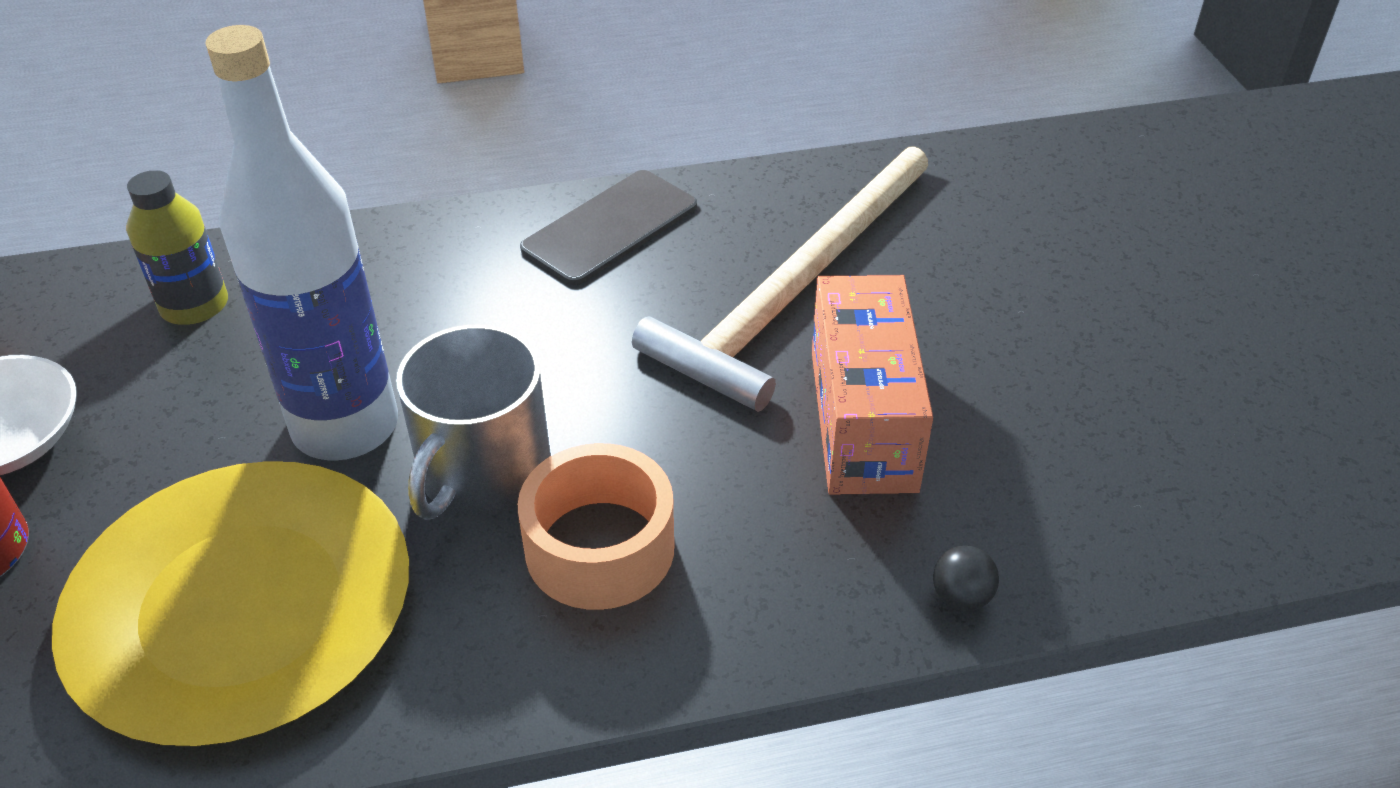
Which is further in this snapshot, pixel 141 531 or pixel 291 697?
pixel 141 531

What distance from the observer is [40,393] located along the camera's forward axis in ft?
3.013

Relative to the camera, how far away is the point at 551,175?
2539mm

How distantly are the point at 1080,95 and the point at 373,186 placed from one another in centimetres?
148.0

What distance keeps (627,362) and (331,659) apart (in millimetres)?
312

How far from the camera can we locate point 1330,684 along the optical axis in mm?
1725

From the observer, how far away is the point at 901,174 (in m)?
1.081

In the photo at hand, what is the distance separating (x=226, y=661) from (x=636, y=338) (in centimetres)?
35.7

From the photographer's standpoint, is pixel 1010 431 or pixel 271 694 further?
pixel 1010 431

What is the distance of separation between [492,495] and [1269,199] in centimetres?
70.7

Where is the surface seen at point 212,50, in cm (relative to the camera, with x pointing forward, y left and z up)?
(69.2, 26.2, 18.4)

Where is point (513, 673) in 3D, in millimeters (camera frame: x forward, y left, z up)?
(768, 111, -167)

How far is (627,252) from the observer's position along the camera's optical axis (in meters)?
1.041

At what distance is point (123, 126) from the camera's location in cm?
266.3

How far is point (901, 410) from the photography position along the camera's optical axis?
816mm

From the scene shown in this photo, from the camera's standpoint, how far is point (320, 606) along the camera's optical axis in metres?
0.797
